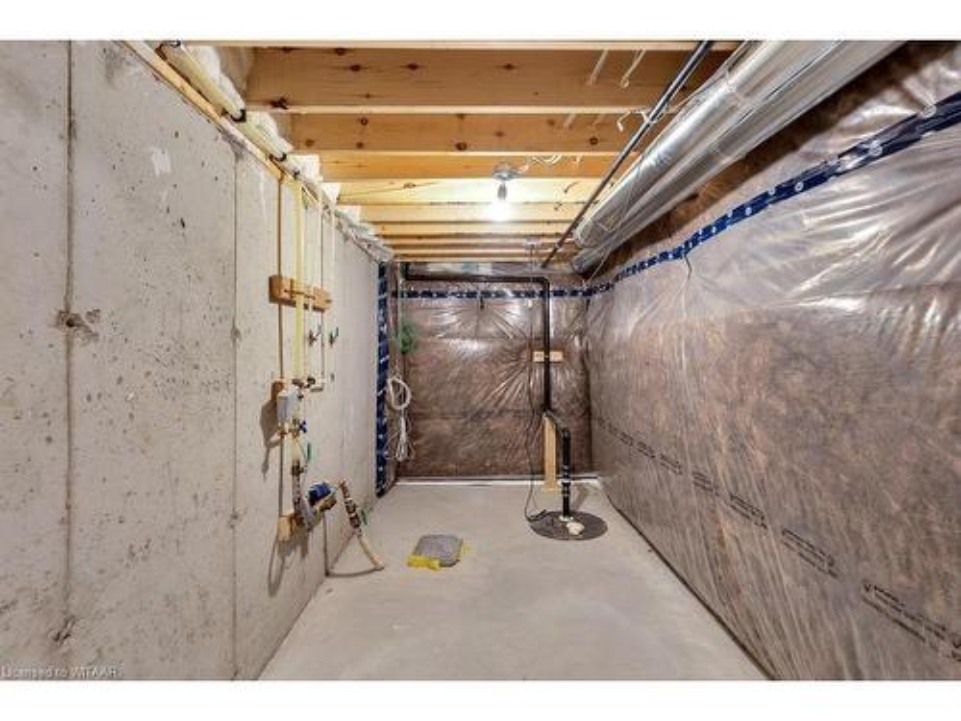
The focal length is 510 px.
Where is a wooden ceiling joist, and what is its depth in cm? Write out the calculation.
Pixel: (458, 79)
Opposite edges: (246, 79), (723, 60)
Size in the image = √((723 - 246)² + (79 - 60)²) = 477 px
True size ≈ 231.1 cm
Distance = focal length · true size / size in the image = 510 · 231.1 / 477 = 247.1 cm
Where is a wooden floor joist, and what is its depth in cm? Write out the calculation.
Pixel: (460, 133)
Opposite edges: (291, 133), (629, 137)
Size in the image = √((629 - 291)² + (137 - 133)²) = 338 px
True size ≈ 199.1 cm
Distance = focal length · true size / size in the image = 510 · 199.1 / 338 = 300.4 cm
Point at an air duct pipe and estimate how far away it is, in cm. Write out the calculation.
Pixel: (719, 129)
Opposite edges: (573, 260), (896, 45)
Size in the image = √((896 - 573)² + (260 - 45)²) = 388 px
True size ≈ 176.6 cm
Distance = focal length · true size / size in the image = 510 · 176.6 / 388 = 232.1 cm
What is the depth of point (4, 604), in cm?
149.8
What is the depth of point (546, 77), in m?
2.471
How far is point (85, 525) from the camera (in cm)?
171.4
